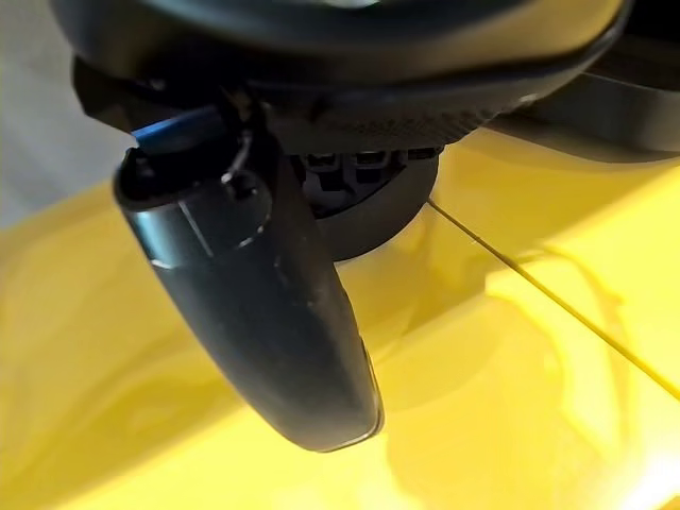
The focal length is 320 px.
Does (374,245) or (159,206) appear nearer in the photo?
(159,206)

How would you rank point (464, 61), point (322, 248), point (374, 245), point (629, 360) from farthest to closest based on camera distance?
point (374, 245), point (629, 360), point (322, 248), point (464, 61)

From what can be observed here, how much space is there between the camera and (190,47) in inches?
1.93

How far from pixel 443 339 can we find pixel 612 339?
0.181ft

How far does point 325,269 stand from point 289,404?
0.036 meters

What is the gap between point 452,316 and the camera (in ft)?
0.438

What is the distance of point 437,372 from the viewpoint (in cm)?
12.0

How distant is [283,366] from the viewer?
7.4cm

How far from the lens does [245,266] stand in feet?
0.199

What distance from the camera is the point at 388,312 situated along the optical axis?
0.468ft

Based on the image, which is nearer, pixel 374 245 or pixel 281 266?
pixel 281 266

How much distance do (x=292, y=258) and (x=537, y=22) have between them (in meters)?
0.055

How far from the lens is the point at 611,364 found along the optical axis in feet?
0.344

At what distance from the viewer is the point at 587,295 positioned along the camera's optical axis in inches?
4.77

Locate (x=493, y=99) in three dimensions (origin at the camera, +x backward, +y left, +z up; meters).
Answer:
(-0.057, -0.027, 0.029)

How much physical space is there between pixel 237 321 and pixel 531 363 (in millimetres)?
103

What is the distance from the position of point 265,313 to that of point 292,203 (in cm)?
2.4

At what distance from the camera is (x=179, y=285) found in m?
0.063

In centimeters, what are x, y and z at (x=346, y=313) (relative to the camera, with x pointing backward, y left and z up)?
(-8.2, -0.2, -1.3)

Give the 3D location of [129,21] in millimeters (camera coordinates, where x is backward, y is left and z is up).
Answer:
(-45, 30, 35)

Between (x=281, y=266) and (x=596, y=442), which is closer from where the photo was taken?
(x=281, y=266)

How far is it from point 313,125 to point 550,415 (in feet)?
0.363

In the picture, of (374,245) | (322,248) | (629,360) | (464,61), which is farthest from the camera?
(374,245)
